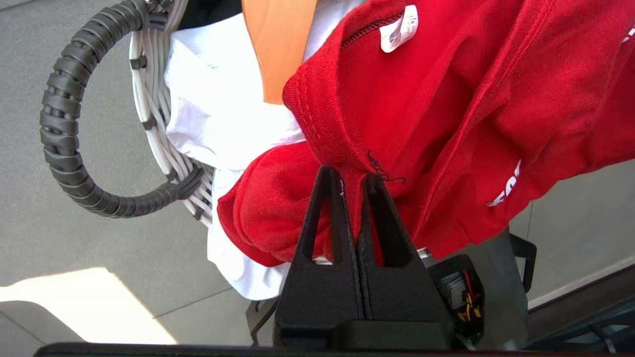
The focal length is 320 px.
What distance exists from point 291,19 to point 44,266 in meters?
0.65

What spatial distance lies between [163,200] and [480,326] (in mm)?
655

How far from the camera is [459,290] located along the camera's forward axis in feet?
2.11

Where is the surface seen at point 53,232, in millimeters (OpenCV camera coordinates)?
(-445, 84, 543)

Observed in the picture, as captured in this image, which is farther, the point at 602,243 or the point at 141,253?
the point at 602,243

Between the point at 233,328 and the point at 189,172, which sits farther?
the point at 233,328

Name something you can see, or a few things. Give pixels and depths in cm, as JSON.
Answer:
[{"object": "garment", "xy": [446, 98], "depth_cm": 18.2}]

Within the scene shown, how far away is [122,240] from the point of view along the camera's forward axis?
0.59m

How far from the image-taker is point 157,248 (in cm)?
62.1

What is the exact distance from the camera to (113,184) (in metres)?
0.53

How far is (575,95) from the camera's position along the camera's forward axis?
171 millimetres

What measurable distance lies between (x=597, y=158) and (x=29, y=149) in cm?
68.9

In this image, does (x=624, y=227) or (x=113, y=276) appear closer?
(x=113, y=276)

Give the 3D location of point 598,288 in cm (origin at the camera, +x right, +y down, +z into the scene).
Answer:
(91.7, 34.3, 103.5)

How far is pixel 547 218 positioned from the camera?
2.950 feet

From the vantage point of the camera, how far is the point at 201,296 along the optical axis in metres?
0.72

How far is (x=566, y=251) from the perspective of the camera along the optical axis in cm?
101.4

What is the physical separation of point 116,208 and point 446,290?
643 millimetres
